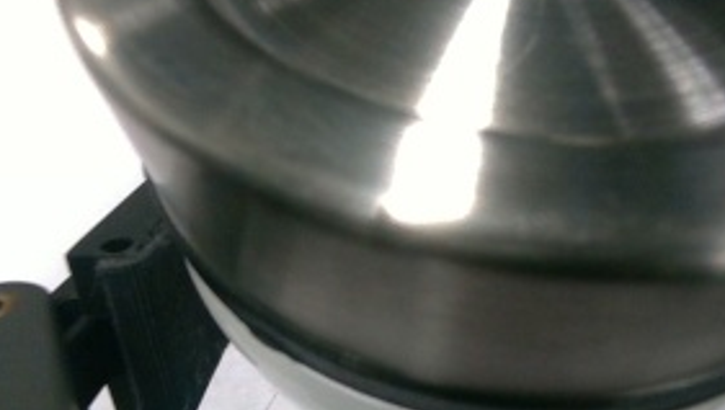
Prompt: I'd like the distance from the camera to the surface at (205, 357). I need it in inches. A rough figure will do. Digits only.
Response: 4

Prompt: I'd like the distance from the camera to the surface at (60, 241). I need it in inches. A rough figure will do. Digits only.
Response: 9

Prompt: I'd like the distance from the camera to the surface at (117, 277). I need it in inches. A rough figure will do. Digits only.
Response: 3

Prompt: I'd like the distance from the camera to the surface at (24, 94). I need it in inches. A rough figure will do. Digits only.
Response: 11

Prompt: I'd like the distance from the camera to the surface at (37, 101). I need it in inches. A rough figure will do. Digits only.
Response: 10

